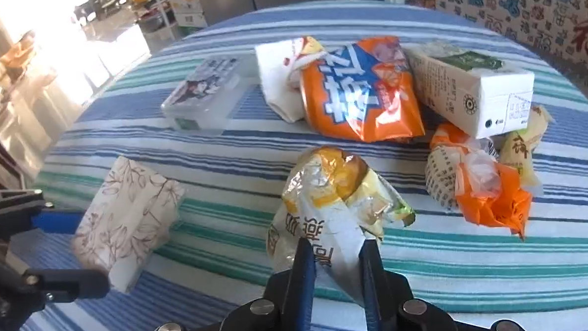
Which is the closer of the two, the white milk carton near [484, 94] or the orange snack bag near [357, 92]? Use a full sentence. In the comparison between the white milk carton near [484, 94] and the orange snack bag near [357, 92], the closer to the camera is the white milk carton.
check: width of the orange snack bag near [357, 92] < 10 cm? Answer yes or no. yes
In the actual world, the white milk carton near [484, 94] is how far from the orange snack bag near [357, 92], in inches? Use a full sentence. The orange snack bag near [357, 92] lies at a distance from the white milk carton near [484, 94] of about 3.2 in.
